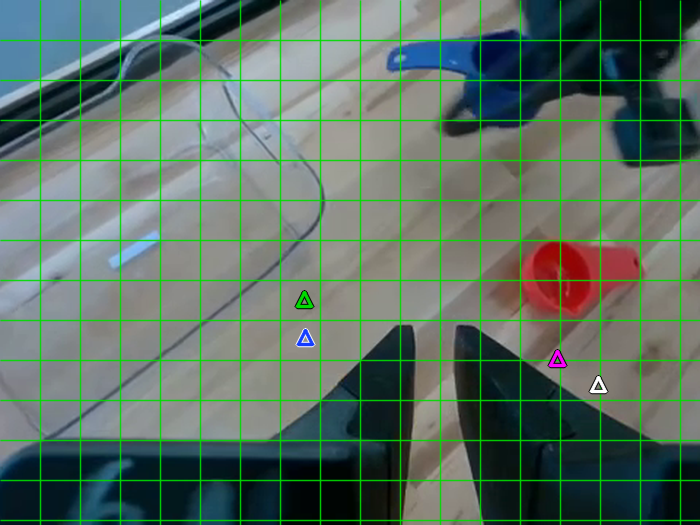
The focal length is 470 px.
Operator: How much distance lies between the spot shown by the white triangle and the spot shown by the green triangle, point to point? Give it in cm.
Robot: 25.8
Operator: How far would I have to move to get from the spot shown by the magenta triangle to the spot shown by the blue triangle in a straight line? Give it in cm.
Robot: 21.2
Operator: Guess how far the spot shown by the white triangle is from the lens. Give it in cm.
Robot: 38.1
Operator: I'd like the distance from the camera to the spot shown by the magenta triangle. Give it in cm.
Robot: 38.5
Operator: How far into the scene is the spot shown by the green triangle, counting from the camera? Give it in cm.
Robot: 38.5
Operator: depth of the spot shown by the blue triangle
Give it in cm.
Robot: 37.6
